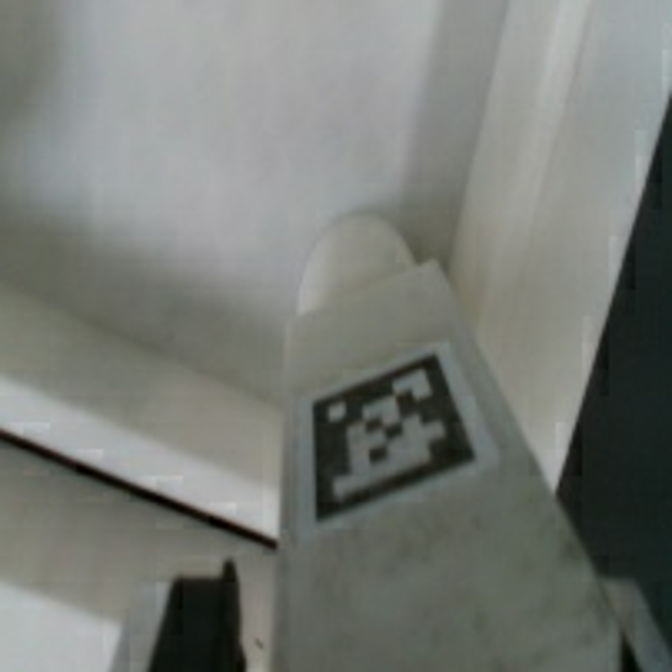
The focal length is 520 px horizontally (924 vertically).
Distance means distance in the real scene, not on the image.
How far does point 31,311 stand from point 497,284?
4.27 inches

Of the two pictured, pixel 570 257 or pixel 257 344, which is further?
pixel 257 344

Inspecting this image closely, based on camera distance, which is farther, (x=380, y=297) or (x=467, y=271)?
(x=467, y=271)

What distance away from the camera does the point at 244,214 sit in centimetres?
12.9

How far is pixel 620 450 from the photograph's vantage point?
151 millimetres

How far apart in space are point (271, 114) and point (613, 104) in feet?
0.242

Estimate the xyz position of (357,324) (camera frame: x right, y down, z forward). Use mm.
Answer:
(4, -1, 95)

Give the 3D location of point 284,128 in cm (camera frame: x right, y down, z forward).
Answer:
(-1.2, -2.8, 12.6)

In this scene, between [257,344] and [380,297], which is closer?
[380,297]

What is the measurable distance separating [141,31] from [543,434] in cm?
10.4

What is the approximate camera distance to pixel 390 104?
0.414ft

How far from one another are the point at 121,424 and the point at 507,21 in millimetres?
102

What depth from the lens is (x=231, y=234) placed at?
0.130 m

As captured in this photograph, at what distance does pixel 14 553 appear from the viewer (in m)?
0.122

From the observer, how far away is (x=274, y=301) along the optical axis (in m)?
0.133

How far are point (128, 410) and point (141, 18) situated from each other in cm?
5.0

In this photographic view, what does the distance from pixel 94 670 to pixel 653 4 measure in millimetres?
143

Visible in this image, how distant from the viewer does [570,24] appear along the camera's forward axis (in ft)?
0.328

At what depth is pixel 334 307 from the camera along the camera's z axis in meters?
0.101

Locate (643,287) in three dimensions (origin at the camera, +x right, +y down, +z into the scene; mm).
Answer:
(84, -7, 142)

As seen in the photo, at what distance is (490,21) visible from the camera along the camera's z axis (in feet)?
0.406
